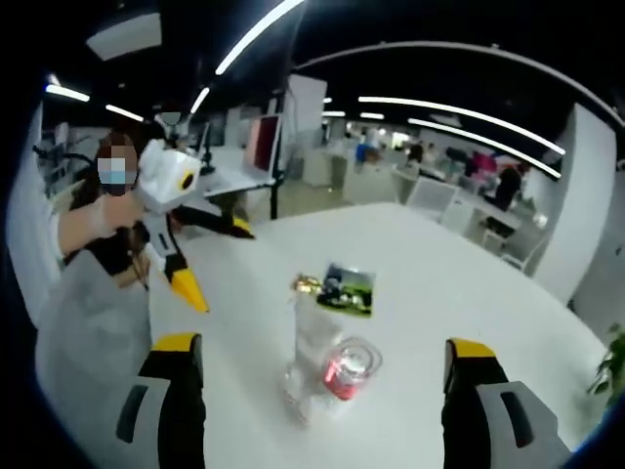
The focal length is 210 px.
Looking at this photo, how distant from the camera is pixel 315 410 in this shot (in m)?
0.142

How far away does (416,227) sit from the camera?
86.6cm

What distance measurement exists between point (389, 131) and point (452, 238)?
3.770m

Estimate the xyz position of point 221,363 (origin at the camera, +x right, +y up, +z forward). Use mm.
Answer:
(-163, -190, 263)

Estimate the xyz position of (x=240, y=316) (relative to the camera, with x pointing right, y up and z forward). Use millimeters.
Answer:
(-158, -136, 359)

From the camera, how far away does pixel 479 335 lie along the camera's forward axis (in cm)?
35.0

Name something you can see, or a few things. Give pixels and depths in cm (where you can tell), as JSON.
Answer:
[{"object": "person", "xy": [103, 225]}, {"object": "white tube", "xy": [311, 332], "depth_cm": 18.2}, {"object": "red-collared bottle", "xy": [345, 372], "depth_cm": 14.9}]

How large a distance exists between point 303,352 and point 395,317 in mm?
270

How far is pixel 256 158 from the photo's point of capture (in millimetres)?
782

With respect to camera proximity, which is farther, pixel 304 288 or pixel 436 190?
pixel 436 190

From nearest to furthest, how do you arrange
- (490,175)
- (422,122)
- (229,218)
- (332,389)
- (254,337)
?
(332,389)
(229,218)
(254,337)
(490,175)
(422,122)

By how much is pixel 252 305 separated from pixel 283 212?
2379 millimetres

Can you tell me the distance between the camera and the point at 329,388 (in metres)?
0.159

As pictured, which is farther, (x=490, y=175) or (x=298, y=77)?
(x=298, y=77)

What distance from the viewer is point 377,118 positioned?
12.122 ft

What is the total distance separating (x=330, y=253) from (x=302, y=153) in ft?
12.880

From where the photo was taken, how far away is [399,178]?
2.531m

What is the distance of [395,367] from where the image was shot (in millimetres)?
296
